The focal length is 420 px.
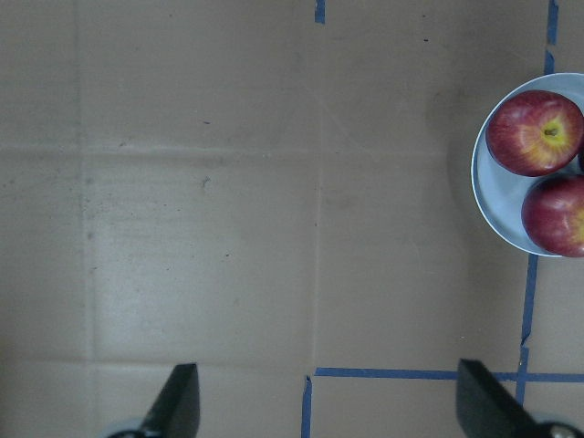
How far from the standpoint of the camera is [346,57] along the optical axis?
1.421 feet

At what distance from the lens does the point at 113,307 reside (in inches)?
18.26

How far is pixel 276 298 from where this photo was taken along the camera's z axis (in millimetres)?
462

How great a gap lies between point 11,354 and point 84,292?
11.4 cm

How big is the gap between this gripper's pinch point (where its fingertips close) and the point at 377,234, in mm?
306

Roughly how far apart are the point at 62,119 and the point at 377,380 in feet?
1.451

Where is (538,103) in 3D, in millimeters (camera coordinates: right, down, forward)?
(213, -100, 372)

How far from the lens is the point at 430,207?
44.9cm

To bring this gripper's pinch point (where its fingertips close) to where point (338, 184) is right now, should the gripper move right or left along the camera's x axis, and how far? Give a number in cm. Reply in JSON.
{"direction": "right", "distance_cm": 3.2}

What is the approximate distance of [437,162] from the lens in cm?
44.4

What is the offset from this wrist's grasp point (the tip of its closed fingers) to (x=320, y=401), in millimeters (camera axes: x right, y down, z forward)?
(15, 149, 315)

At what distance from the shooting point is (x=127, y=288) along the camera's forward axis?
461 mm

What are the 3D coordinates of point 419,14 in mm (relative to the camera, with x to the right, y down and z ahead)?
(124, -205, 428)

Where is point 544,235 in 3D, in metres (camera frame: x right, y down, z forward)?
(0.237, 0.019, 0.404)

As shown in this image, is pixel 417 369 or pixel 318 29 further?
pixel 417 369

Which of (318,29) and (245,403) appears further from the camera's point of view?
(245,403)

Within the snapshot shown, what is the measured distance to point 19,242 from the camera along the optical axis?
457 mm

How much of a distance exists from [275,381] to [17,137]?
38.3 centimetres

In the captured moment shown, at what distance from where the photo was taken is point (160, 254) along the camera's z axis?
1.499 feet

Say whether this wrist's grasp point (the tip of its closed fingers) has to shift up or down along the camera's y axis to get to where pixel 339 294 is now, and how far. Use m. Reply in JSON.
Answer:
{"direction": "down", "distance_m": 0.025}

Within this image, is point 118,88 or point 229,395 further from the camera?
point 229,395

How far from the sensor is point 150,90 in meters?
0.438

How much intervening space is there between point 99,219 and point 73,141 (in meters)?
0.086

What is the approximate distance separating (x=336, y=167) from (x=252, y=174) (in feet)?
0.293
